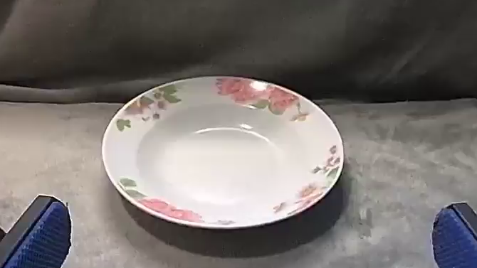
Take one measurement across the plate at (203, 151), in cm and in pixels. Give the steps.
Real span: about 17.8 cm
Edge pixels: (102, 152), (342, 152)
Span in the image = 342 - 102 = 240 px
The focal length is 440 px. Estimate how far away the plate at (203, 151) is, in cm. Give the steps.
Depth = focal length * real span / span in the image = 440 * 17.8 / 240 = 32.6 cm
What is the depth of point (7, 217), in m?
0.271
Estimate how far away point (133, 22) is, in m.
0.381
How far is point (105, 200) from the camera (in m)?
0.299
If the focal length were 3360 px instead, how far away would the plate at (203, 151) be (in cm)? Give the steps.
Depth = focal length * real span / span in the image = 3360 * 17.8 / 240 = 249.2 cm
